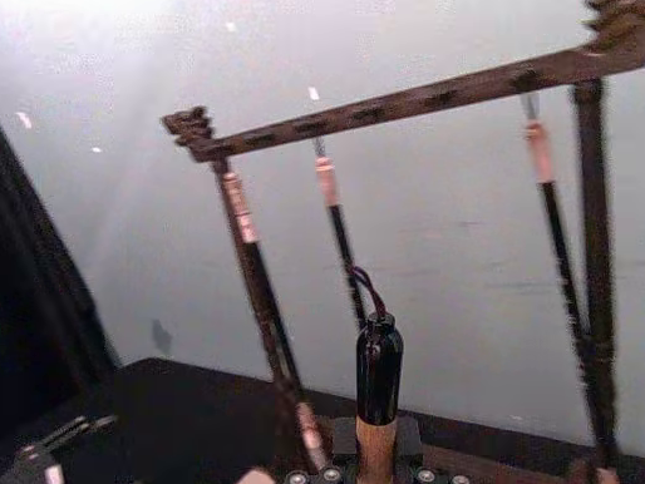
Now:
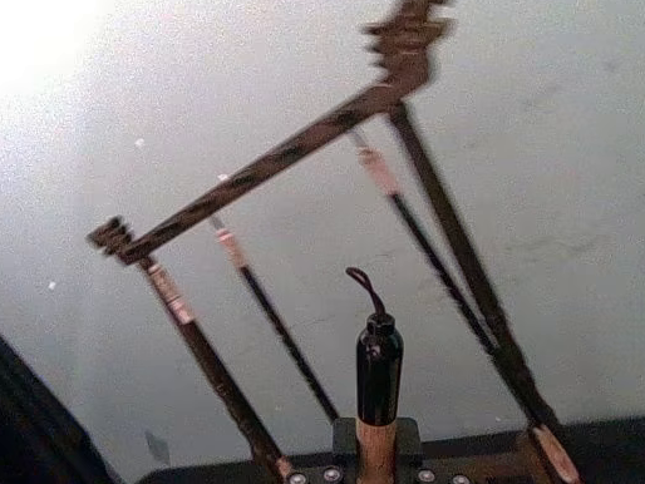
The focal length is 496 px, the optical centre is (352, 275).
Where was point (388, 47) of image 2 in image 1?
[616, 7]
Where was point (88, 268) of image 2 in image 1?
[141, 146]
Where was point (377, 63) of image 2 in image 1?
[589, 24]
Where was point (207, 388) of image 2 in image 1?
[228, 298]
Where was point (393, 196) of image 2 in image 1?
[546, 183]
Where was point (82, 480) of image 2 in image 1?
[80, 347]
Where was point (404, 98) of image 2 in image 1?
[607, 76]
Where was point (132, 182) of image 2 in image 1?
[210, 68]
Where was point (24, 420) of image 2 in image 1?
[38, 275]
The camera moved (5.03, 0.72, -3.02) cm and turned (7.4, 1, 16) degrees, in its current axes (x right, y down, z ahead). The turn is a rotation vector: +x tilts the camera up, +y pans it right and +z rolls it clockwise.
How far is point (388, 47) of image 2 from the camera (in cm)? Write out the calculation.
Match in image 1: (616, 7)
Lens distortion: small
Corrected for the turn = (616, 7) rotated by (-7.4, -1, -16) degrees = (519, 31)
Disparity in x = 519 - 388 = 131 px
Pixels from centre = 519 - 352 = 167 px
Depth = (focal length * move right - pixels from centre * move ahead) / disparity = (496 * 5.03 - 167 * (-3.02)) / 131 = (2494.88 - (-504.34)) / 131 = 2999.22 / 131 = 22.9 cm
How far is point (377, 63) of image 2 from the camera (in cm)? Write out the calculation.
Match in image 1: (589, 24)
Lens distortion: small
Corrected for the turn = (589, 24) rotated by (-7.4, -1, -16) degrees = (500, 51)
Disparity in x = 500 - 377 = 123 px
Pixels from centre = 500 - 352 = 148 px
Depth = (focal length * move right - pixels from centre * move ahead) / disparity = (496 * 5.03 - 148 * (-3.02)) / 123 = (2494.88 - (-446.96)) / 123 = 2941.84 / 123 = 23.9 cm
